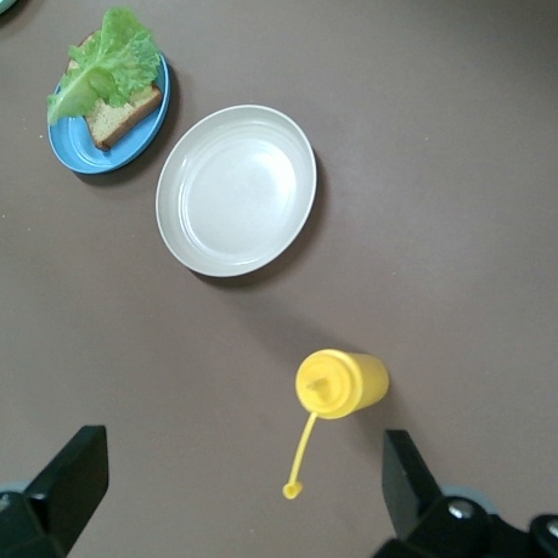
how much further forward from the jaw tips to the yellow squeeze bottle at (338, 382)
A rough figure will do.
15cm along the approach axis.

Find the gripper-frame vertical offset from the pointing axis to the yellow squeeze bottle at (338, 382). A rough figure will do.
The gripper should go 3cm down.

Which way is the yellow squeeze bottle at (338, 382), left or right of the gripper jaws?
Right, as far as I can tell.

